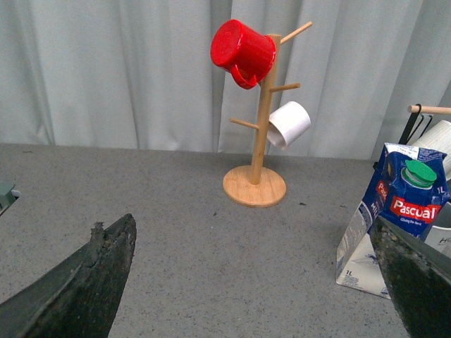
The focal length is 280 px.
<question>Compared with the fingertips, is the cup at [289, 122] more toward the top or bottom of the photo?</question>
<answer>top</answer>
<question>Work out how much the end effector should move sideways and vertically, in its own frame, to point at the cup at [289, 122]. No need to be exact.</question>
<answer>0.11 m right, 0.11 m down</answer>
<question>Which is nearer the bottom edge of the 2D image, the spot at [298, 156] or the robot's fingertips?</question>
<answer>the robot's fingertips</answer>
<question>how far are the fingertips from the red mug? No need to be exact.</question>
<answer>0.33 m</answer>
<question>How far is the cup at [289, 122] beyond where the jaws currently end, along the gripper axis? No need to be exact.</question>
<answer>0.40 m</answer>
